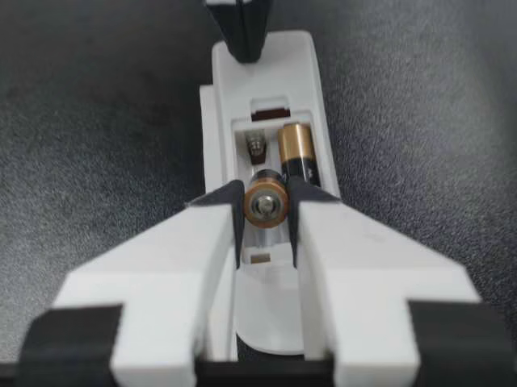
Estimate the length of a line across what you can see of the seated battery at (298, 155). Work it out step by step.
Actual size ≈ 1.3 cm
Edge pixels: (280, 158), (314, 153)
Size in the image = √((314 - 280)² + (158 - 153)²) = 34 px
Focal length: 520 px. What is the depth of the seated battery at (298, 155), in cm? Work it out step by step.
Depth = focal length · actual size / size in the image = 520 · 1.3 / 34 = 19.9 cm
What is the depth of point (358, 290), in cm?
6.4
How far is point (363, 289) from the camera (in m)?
0.06
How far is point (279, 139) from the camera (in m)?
0.21
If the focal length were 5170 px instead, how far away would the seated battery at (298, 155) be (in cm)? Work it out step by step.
Depth = focal length · actual size / size in the image = 5170 · 1.3 / 34 = 197.7 cm
